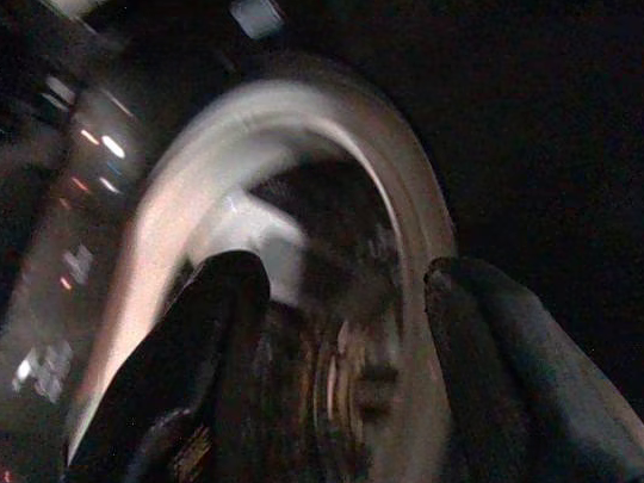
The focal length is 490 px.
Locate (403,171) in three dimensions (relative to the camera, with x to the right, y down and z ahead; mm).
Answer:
(50, -43, 297)

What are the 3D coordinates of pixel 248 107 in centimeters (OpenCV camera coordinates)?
(-6.6, -11.9, 42.7)

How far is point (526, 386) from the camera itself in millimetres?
64

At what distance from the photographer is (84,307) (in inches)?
17.87

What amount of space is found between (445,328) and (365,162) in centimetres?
24.7

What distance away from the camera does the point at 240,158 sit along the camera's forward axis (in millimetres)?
462

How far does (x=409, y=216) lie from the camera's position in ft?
0.962

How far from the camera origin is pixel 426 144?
0.916 feet

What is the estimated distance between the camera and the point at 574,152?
18.3 cm

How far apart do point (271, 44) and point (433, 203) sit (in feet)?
0.711

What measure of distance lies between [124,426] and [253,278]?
0.035 m

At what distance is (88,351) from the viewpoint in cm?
44.9

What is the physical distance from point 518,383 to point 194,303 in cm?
4.8

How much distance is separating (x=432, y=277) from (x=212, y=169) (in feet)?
1.320

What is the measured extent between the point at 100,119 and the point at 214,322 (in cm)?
44.6

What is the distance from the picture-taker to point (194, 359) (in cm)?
6.5

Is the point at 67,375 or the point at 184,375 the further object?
the point at 67,375

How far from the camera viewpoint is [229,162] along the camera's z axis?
0.467m

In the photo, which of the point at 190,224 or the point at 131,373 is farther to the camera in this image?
the point at 190,224

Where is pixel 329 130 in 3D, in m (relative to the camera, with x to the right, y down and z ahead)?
(0.006, -0.084, 0.363)
